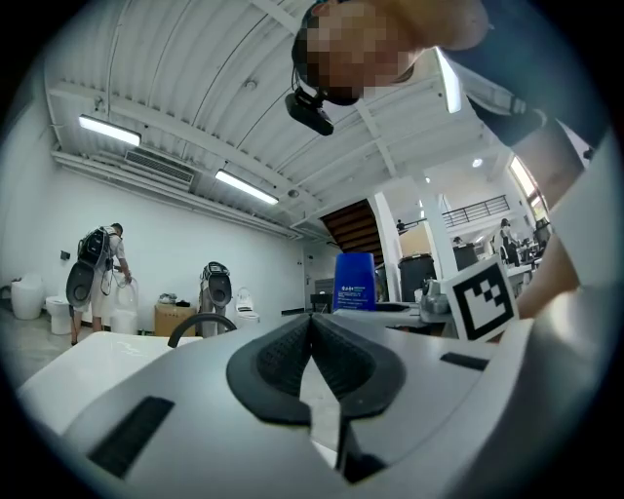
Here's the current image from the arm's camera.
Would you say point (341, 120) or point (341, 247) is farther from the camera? point (341, 247)
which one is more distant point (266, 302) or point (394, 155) point (266, 302)
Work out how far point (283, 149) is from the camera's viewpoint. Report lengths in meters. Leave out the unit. 1.91
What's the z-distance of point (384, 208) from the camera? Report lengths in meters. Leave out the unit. 3.24
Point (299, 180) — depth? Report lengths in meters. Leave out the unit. 2.57
